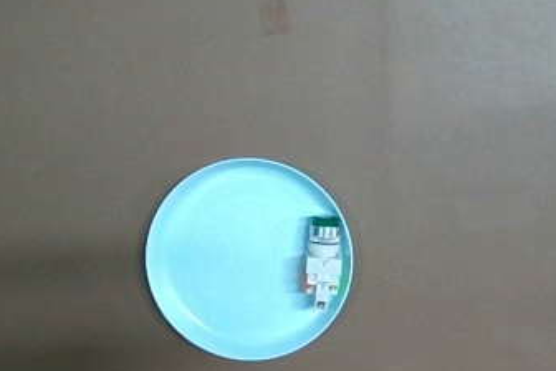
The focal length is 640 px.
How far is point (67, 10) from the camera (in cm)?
54.5
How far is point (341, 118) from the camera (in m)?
0.57
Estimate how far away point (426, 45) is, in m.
0.56
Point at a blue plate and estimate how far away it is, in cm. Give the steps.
Location: (227, 237)
Endpoints: (177, 187), (321, 331)
Apparent size = sqrt((321 - 177)**2 + (331 - 187)**2) = 204 px
Actual size ~ 18.3 cm
Distance from the camera = focal length * actual size / apparent size = 640 * 18.3 / 204 = 57.4 cm
